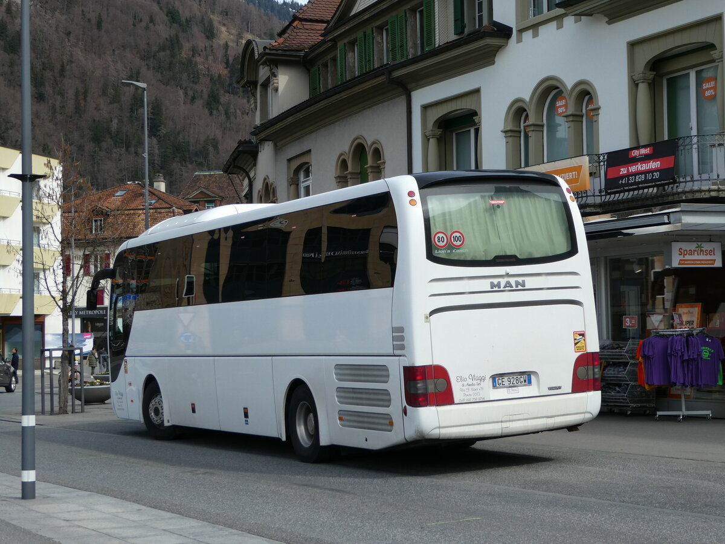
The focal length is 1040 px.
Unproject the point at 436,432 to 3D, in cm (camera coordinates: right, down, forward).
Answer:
(76, 165, 1071)

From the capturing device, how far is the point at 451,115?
84.6 feet

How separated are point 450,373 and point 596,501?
239 centimetres

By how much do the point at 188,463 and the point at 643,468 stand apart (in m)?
5.69

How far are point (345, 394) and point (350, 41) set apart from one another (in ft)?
67.6

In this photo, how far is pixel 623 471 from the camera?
1104 cm

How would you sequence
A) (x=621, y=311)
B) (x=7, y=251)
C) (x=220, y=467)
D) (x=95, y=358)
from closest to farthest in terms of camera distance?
(x=220, y=467), (x=621, y=311), (x=95, y=358), (x=7, y=251)

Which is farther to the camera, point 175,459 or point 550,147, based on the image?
point 550,147

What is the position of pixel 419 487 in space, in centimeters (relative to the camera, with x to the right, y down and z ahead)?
(57, 215, 1043)

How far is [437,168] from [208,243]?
1182cm

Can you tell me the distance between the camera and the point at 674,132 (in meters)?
19.4

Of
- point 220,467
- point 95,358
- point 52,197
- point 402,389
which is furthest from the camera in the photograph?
point 95,358

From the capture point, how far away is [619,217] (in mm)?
17750

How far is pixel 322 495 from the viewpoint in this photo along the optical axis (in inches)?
396

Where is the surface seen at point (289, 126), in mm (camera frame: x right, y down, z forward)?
(-2312, -4614, 33156)

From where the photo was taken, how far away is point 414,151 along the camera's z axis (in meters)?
26.6

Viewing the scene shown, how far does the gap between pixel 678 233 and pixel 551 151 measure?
6159 millimetres

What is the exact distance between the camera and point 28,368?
31.4ft

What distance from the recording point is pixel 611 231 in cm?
1764

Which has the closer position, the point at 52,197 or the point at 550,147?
the point at 550,147

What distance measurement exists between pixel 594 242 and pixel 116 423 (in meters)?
10.5

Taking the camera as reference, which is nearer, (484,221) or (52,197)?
(484,221)

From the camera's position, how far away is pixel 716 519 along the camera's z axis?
8031 mm
